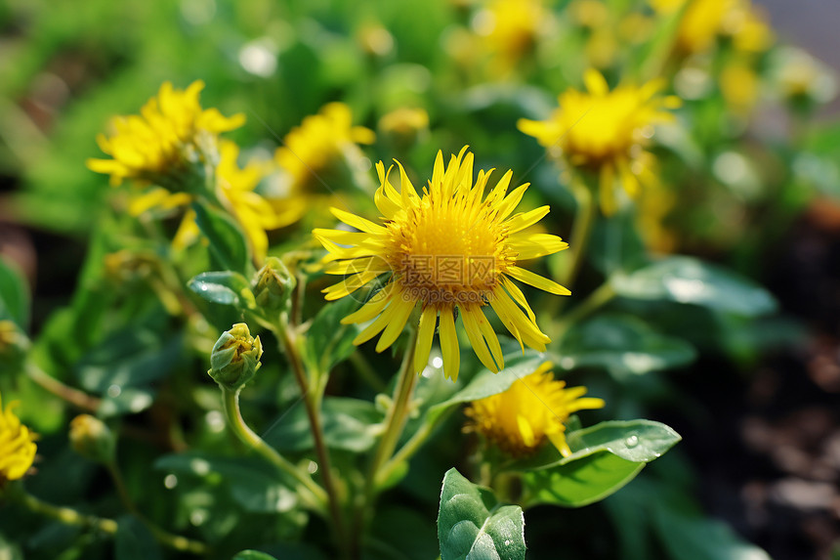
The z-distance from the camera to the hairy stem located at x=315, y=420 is 14.1cm.
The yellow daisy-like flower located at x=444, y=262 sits 12.9cm from the camera.
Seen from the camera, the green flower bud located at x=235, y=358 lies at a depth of 12.3cm.
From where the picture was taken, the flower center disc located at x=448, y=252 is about 13.0cm away.
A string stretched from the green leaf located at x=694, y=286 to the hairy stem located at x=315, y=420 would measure 8.6cm.
